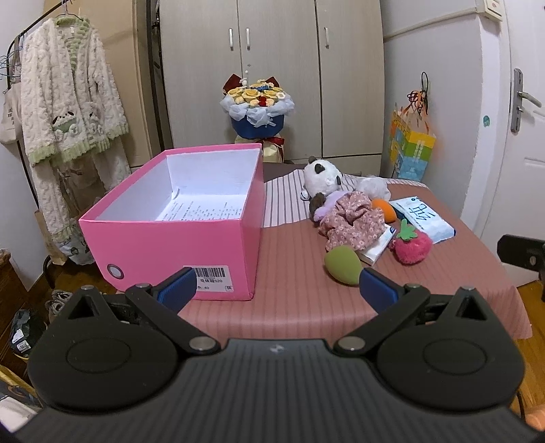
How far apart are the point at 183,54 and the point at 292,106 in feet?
1.825

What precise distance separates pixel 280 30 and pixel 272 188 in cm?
83.1

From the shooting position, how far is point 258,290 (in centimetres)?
29.7

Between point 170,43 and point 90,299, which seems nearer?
point 90,299

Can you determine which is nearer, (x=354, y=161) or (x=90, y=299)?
(x=90, y=299)

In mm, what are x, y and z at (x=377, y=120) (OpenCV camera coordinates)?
(525, -459, 1173)

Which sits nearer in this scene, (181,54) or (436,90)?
(436,90)

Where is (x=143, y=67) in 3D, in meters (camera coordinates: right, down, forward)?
(-0.675, -0.733, 1.027)

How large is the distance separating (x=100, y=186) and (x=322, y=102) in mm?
1274

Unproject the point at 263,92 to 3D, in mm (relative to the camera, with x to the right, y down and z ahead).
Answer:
(-42, -424, 847)

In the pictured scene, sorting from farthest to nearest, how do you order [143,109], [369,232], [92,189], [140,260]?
1. [92,189]
2. [143,109]
3. [369,232]
4. [140,260]

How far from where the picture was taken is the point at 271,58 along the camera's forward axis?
977mm

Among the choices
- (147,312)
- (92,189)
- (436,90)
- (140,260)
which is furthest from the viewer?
(92,189)

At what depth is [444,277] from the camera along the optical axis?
0.285 metres

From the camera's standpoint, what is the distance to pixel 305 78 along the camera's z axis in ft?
3.412

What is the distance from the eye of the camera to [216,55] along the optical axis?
0.937 meters

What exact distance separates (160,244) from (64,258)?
136.1cm

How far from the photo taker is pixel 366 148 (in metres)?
1.240

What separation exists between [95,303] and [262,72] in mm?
1133

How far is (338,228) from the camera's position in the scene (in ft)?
1.118

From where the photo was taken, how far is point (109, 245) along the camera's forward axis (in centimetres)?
24.3

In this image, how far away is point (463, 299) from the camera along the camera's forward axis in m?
0.071

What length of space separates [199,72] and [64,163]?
27.09 inches
